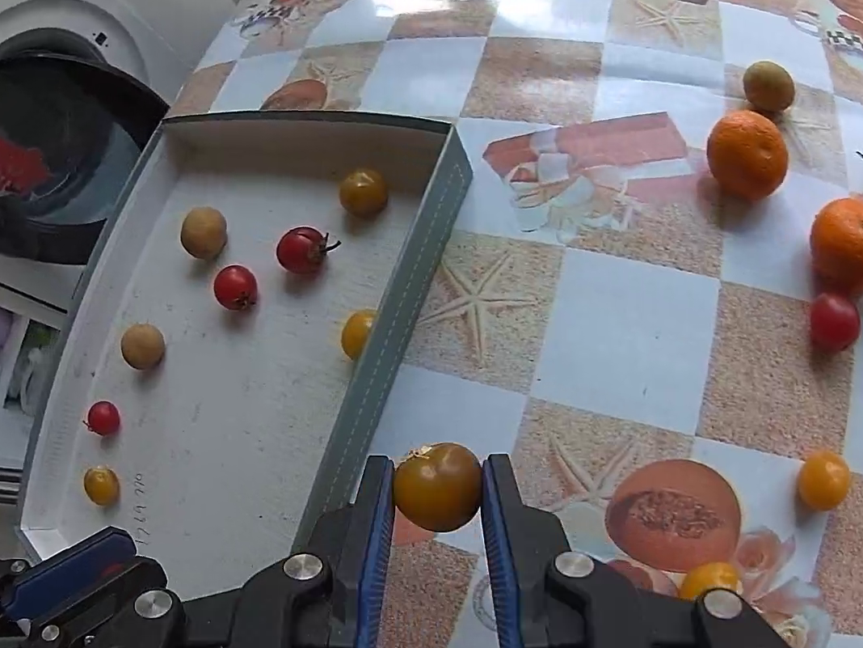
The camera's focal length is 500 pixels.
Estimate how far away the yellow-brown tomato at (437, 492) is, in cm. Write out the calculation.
True span ≈ 2.1 cm
Edges: (437, 443), (437, 532)
Apparent span = 532 - 443 = 89 px
Depth = focal length · true span / apparent span = 500 · 2.1 / 89 = 11.8 cm
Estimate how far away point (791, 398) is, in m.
0.154
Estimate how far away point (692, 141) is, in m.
0.192
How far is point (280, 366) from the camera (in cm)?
22.0
